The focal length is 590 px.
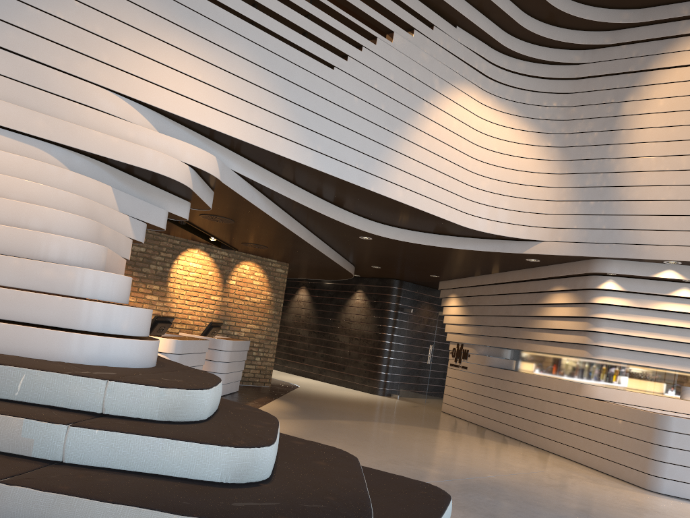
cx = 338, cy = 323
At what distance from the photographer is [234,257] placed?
11247 mm

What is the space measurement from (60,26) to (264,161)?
218cm

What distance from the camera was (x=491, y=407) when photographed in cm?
1041

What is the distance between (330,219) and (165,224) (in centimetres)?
269

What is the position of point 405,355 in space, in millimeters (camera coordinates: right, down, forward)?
(1538, 726, 13597)

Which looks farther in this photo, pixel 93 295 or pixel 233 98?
pixel 233 98

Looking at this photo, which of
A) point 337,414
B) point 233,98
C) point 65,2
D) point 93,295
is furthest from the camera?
point 337,414

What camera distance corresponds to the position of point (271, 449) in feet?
9.01

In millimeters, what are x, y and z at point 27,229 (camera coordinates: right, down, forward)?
(-1838, -554, 3514)

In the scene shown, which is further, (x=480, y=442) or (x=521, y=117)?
(x=480, y=442)

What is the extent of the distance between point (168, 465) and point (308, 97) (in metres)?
4.38

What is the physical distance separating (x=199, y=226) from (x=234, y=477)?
6.68 meters

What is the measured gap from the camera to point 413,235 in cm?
844

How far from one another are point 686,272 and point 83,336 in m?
6.87

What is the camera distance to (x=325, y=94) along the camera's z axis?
236 inches

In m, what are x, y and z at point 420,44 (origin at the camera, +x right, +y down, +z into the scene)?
(0.96, -3.24, 6.90)

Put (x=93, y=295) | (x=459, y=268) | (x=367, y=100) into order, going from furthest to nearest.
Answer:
(x=459, y=268), (x=367, y=100), (x=93, y=295)

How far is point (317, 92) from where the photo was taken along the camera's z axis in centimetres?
593

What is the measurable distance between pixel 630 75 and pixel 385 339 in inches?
298

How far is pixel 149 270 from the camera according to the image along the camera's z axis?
10.1 m

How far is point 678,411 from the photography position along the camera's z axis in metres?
7.76

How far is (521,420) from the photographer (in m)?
9.53
